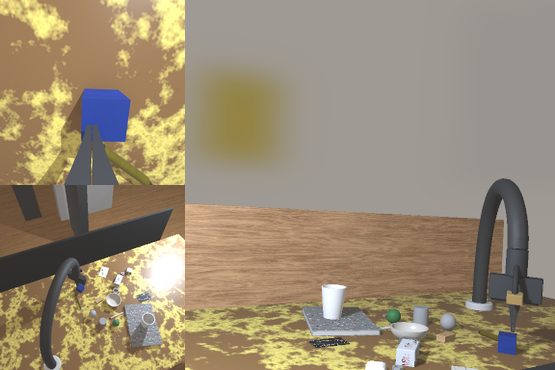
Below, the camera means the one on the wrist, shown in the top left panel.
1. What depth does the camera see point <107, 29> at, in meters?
About 0.107 m.
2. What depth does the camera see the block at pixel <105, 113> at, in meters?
About 0.087 m.
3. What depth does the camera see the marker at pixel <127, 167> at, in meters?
About 0.135 m.
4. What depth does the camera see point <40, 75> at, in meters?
About 0.117 m.
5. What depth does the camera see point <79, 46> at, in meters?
About 0.111 m.
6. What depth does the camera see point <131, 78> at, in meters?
About 0.120 m.
